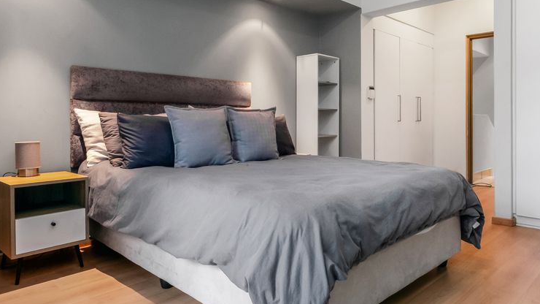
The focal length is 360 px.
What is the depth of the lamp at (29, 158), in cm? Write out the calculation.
Edges: (27, 141), (27, 176)
Real span: about 22.4 cm
Apparent span = 176 - 141 = 35 px
Depth = focal length * real span / apparent span = 360 * 22.4 / 35 = 230.4 cm
